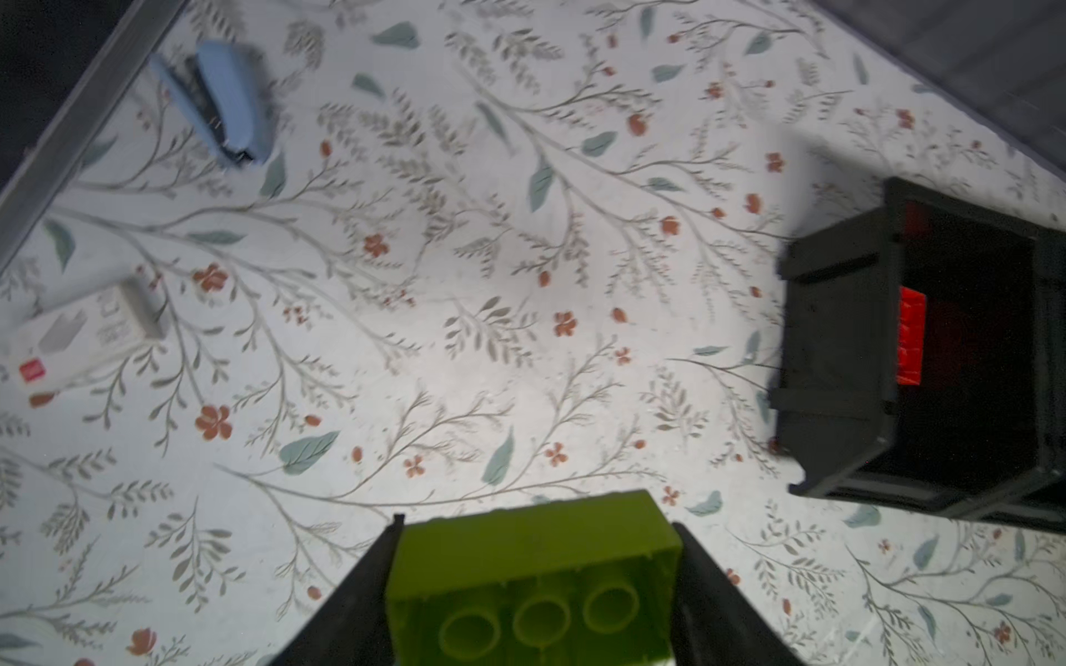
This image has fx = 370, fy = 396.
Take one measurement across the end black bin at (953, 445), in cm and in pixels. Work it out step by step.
Physical size ~ 19.5 cm
Edges: (918, 186), (918, 510)
Size in pixels = 510 - 186 = 324 px
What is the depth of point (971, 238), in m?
0.24
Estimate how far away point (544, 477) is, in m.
0.23
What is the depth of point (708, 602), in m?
0.07
